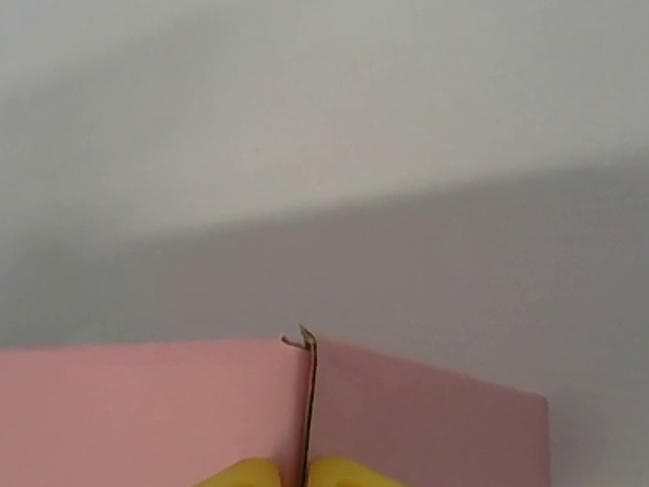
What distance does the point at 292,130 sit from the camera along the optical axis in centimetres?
24.4

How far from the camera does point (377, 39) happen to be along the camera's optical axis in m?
0.230

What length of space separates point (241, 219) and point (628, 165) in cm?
13.6

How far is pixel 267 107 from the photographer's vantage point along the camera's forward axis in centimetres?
25.6

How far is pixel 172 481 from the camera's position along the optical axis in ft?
0.351

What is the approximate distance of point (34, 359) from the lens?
0.141 meters

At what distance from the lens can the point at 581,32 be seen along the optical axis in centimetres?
18.6

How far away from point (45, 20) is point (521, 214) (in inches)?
13.39

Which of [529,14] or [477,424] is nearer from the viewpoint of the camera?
[477,424]

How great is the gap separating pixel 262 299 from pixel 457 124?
0.090m

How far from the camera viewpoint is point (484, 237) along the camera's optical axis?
0.619 feet

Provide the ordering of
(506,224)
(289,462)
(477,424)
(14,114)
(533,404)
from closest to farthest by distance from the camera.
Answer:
1. (289,462)
2. (477,424)
3. (533,404)
4. (506,224)
5. (14,114)

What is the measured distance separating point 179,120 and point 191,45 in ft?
0.122

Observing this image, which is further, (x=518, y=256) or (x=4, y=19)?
(x=4, y=19)

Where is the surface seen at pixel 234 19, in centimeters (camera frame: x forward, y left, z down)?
(28.3, 3.9, -9.8)

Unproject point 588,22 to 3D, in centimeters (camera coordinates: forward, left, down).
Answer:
(18.6, -7.4, -6.2)

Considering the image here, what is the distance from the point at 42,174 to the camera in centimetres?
35.3

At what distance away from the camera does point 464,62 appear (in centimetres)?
20.7

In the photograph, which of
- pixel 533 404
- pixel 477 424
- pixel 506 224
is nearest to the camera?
pixel 477 424

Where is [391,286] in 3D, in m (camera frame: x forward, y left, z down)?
(0.203, -0.020, 0.013)

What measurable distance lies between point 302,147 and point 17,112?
240 millimetres

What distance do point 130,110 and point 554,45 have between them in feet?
0.667

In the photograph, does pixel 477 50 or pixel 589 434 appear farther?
pixel 477 50
